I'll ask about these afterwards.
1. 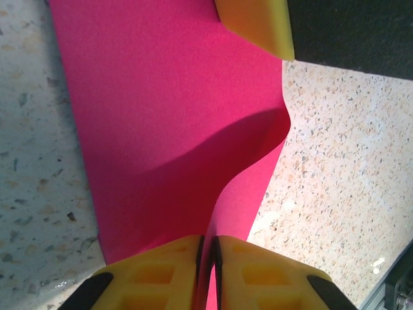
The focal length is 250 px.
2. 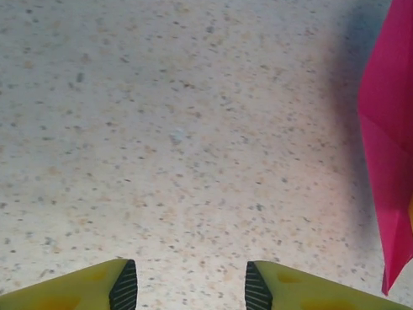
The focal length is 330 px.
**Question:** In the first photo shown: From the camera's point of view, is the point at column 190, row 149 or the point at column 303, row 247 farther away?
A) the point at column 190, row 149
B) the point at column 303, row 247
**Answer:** B

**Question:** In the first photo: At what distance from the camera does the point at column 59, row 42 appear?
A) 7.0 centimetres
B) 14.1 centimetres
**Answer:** A

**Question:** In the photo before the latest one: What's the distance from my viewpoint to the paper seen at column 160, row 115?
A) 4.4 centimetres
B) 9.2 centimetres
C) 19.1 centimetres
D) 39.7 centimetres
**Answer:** B

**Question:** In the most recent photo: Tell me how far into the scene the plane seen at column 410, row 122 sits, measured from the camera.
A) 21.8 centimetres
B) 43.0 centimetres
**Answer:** A

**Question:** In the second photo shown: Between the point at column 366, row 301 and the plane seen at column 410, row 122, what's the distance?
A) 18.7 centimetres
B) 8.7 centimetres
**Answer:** A

